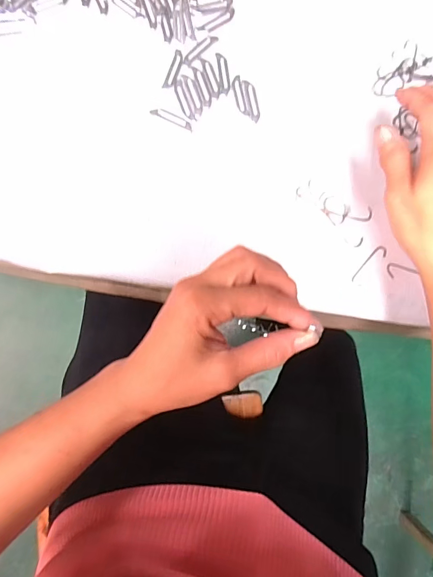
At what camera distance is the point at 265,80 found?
35.6cm

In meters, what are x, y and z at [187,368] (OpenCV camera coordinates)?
(-0.017, 0.046, 0.230)

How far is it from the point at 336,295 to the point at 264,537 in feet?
0.661

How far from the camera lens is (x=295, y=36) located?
363 mm

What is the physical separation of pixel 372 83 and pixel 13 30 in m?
0.322

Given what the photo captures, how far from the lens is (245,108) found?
0.355 m

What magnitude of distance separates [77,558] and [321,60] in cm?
46.8

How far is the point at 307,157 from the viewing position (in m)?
0.357

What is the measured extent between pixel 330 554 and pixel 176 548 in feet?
0.445

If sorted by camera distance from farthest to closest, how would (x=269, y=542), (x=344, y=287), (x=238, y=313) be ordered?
(x=344, y=287) > (x=269, y=542) > (x=238, y=313)

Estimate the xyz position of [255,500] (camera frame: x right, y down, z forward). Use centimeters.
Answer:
(3.2, 17.2, 32.2)

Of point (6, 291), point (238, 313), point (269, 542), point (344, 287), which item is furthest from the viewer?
point (6, 291)

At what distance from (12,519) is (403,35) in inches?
19.68

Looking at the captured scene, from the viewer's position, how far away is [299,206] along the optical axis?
13.98 inches

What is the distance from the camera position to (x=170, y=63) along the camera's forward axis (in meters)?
0.352

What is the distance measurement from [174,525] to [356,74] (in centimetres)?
41.5

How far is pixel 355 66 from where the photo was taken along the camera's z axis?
0.365m

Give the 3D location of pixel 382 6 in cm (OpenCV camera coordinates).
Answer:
(15.4, -26.2, 36.8)

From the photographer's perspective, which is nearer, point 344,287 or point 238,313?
point 238,313

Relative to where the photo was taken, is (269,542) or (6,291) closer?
(269,542)

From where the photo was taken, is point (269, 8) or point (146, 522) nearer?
point (146, 522)

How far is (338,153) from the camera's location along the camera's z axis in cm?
35.8

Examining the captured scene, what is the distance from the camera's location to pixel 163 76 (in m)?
0.351
